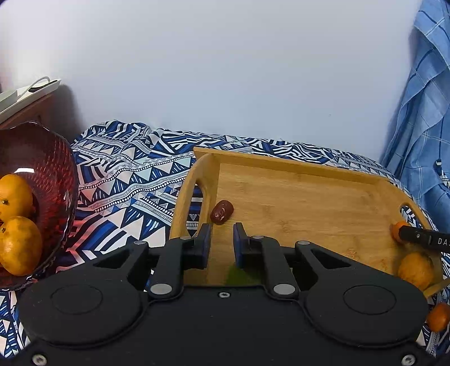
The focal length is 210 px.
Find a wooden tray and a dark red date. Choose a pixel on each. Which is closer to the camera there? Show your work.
Wooden tray: at (289, 201), depth ≈ 26.4 cm
Dark red date: at (224, 209), depth ≈ 21.7 cm
Comparison: 21.7 < 26.4
Answer: dark red date
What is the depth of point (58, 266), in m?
0.15
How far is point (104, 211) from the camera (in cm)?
22.7
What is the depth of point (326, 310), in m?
0.05
